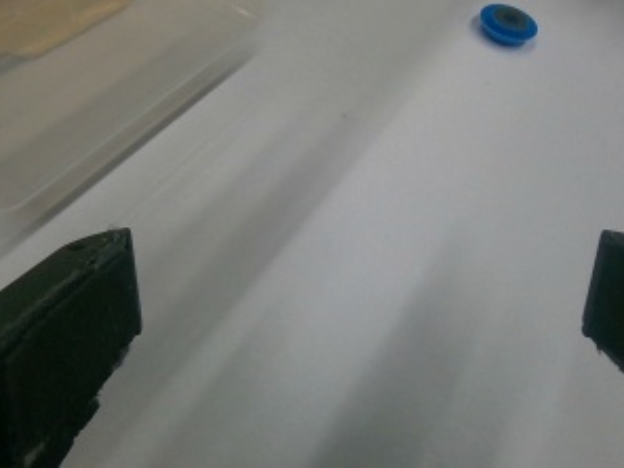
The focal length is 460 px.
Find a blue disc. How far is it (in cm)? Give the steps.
Pixel: (509, 24)
Edge pixels: (481, 25), (536, 25)
Size in pixels = 536 − 481 = 55 px
Physical size ≈ 2.7 cm
Depth = focal length × physical size ÷ size in pixels = 460 × 2.7 ÷ 55 = 22.6 cm
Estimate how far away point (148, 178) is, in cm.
15.6
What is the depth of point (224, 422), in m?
0.117
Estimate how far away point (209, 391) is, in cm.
12.1
